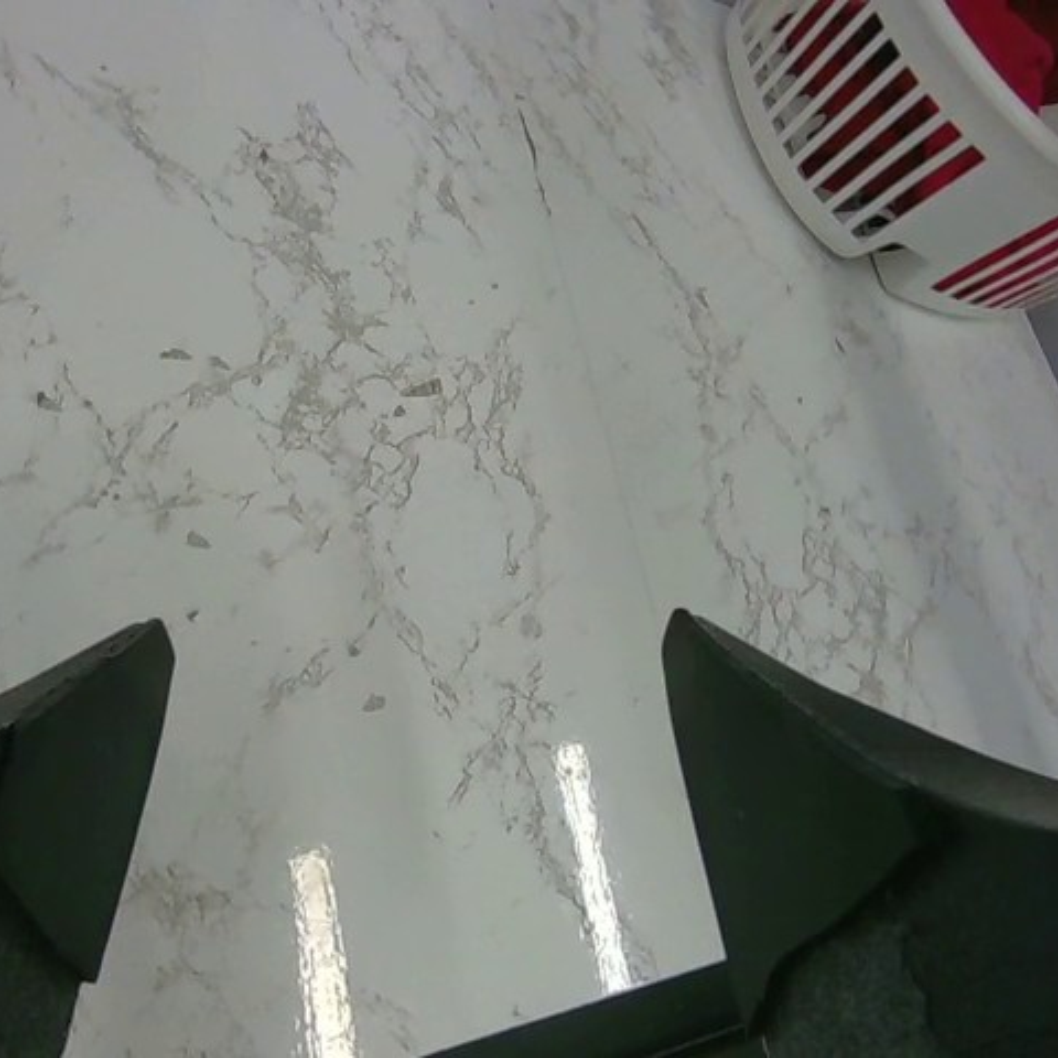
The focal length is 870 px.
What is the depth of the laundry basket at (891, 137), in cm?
56.0
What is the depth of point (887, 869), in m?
0.079
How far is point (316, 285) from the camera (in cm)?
44.8
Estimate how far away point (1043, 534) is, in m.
0.652
